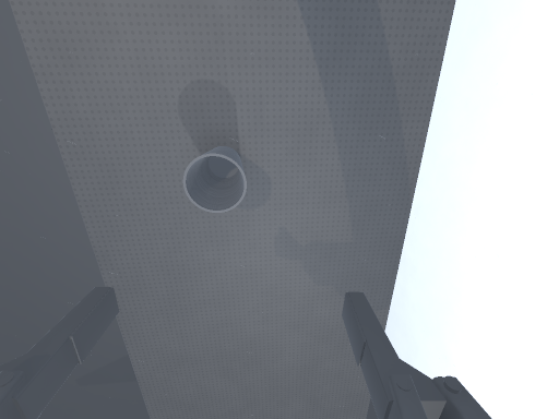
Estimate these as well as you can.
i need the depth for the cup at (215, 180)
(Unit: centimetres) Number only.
38.8
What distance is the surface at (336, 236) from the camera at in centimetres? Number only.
46.9
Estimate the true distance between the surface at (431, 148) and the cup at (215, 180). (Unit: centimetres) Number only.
59.9
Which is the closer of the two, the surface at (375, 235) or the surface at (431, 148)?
surface at (375, 235)
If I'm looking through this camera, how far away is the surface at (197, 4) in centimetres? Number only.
32.0
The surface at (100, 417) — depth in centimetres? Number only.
154.0
